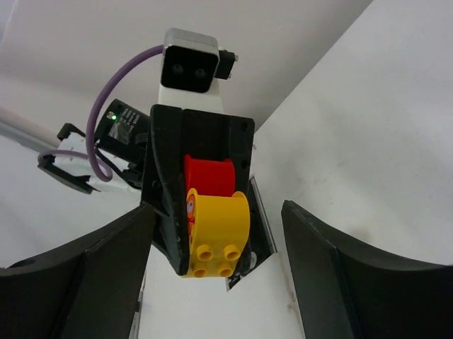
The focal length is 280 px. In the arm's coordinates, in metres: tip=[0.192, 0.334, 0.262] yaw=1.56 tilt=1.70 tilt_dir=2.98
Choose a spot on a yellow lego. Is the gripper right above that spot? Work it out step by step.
Yellow lego: at (218, 226)
Going straight down, the gripper lands at: (428, 327)
Error right in the image ≈ -0.010 m
Error up in the image ≈ -0.003 m
Image right, in the arm's axes = (cos(yaw), sin(yaw)) = (cos(1.56), sin(1.56)) = (0.011, 1.000)
Image up, in the arm's axes = (-sin(yaw), cos(yaw)) = (-1.000, 0.011)
Move = error right * image right + error up * image up = -0.010 * (0.011, 1.000) + (-0.003) * (-1.000, 0.011) = (0.003, -0.010) m
Target = tip + move = (0.192, 0.334) + (0.003, -0.010) = (0.195, 0.324) m
Distance to move = sqrt(0.003^2 + (-0.010)^2) = 0.010 m
Lined up (within 0.02 m)? 0.010 < 0.02, so yes
